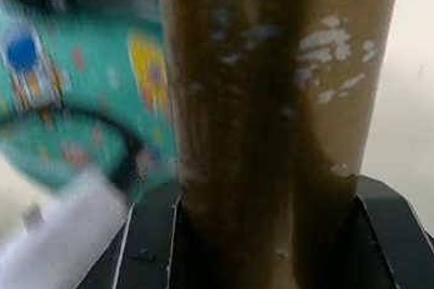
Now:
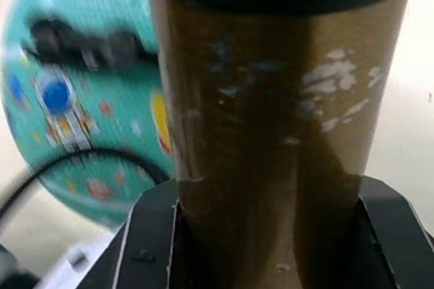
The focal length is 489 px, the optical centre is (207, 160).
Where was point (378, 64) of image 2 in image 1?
on the gripper
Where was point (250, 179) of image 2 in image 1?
on the gripper
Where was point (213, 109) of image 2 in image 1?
on the gripper
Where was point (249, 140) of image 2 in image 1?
on the gripper
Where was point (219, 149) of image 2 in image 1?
on the gripper
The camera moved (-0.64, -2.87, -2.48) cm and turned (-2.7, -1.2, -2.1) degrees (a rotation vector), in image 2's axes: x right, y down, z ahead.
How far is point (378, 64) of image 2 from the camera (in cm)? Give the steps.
Match in image 1: it moves with the camera, so can't triangulate
Depth by eye ≈ 5.5 cm
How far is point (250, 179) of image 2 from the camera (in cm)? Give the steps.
Match in image 1: it moves with the camera, so can't triangulate
Depth by eye ≈ 6.0 cm
